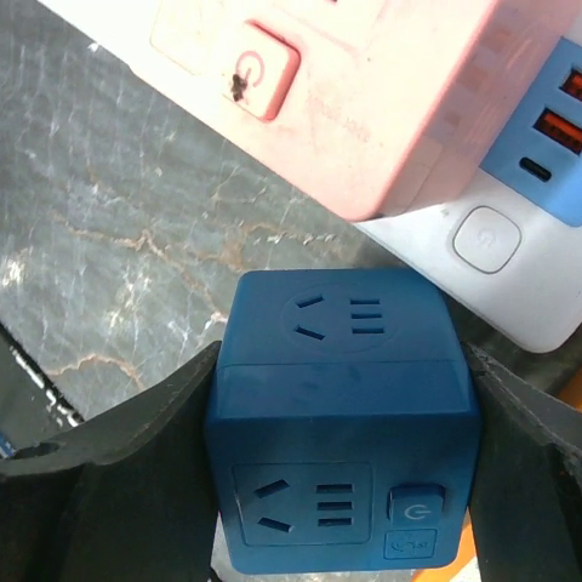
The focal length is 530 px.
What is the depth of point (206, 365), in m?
0.121
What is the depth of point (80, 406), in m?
0.270
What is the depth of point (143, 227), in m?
0.225
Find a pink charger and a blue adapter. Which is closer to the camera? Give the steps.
Pink charger: at (361, 91), depth ≈ 8.2 cm
Blue adapter: at (343, 418), depth ≈ 10.7 cm
Compare the depths: 8.2 < 10.7
Closer: pink charger
